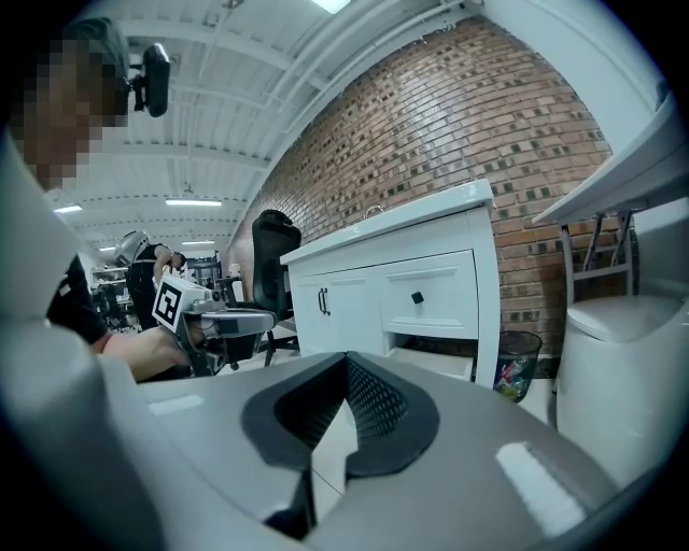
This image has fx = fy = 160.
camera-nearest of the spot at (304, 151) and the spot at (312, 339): the spot at (312, 339)
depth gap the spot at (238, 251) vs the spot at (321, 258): 294.2 centimetres
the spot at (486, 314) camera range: 29.8 centimetres
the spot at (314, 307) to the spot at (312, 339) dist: 20.8 centimetres
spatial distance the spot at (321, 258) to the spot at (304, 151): 156.7 centimetres
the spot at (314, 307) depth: 80.8 centimetres
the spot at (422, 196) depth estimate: 78.4 centimetres
